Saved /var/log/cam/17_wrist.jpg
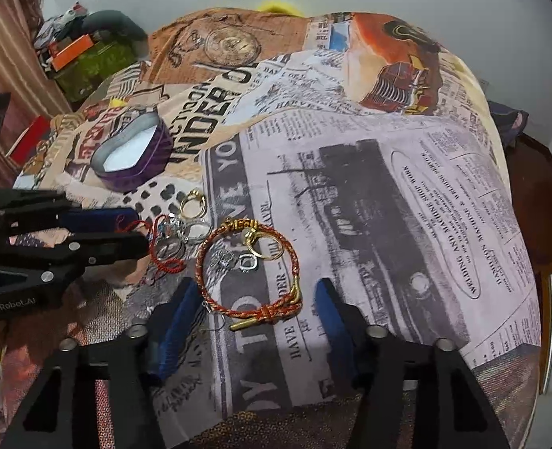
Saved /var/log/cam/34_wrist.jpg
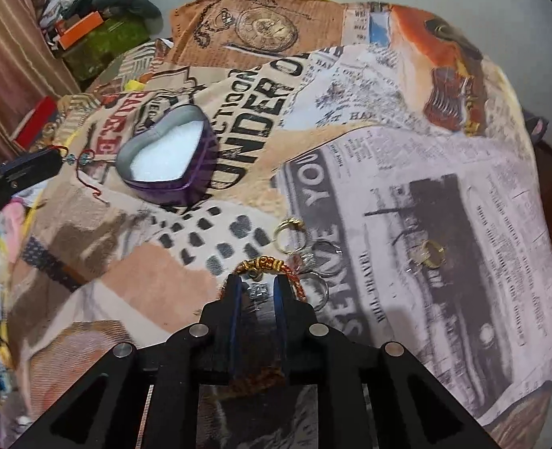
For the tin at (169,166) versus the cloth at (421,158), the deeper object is the tin.
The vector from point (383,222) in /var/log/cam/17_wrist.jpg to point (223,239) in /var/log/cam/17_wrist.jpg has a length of 10.5 centimeters.
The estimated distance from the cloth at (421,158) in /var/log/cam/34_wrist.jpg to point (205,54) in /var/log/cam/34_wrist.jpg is 42.9 centimeters.
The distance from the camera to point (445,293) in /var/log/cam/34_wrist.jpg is 12.4 centimeters.
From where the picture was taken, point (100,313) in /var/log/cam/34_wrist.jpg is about 11.5 centimeters away.
